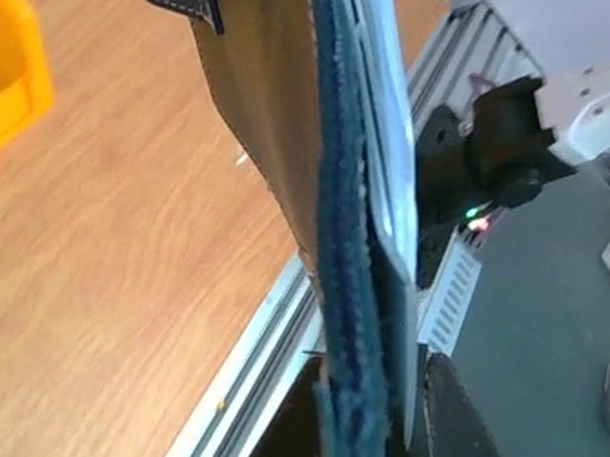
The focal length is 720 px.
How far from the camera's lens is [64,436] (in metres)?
0.40

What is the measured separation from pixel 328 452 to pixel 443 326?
55.2cm

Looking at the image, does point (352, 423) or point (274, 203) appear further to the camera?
point (274, 203)

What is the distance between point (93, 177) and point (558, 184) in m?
0.55

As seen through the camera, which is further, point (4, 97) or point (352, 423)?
point (4, 97)

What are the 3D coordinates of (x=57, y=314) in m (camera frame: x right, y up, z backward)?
(-0.136, -0.046, -0.417)

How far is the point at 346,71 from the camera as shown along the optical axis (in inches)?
3.04

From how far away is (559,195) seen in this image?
793 millimetres

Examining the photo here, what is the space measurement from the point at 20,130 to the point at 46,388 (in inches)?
5.82

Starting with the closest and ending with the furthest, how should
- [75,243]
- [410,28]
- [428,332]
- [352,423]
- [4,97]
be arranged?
[352,423]
[4,97]
[75,243]
[428,332]
[410,28]

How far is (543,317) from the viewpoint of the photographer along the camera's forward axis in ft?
2.30

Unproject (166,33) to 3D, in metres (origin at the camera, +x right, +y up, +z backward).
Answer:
(-0.101, 0.143, -0.518)

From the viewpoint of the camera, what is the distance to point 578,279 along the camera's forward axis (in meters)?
0.76

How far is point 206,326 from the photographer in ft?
1.55

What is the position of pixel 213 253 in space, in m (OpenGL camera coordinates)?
(-0.060, -0.016, -0.491)

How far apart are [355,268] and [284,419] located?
0.057 feet

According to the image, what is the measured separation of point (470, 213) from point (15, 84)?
37.6 cm

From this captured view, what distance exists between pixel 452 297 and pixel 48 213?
345mm

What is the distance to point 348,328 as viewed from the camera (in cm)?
7.3

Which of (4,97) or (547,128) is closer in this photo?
(4,97)

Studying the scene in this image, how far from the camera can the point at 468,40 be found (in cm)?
77.9

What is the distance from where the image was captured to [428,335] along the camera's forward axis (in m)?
0.59

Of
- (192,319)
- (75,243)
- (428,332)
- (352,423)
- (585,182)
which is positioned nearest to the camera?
(352,423)
